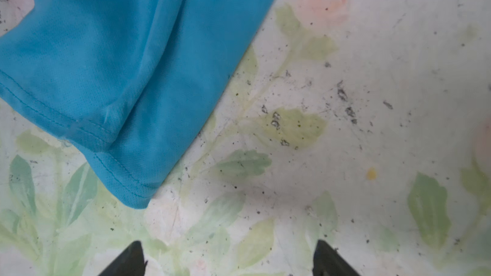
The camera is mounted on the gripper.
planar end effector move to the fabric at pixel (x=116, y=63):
left by 3 inches / up by 3 inches
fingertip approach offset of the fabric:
3 inches
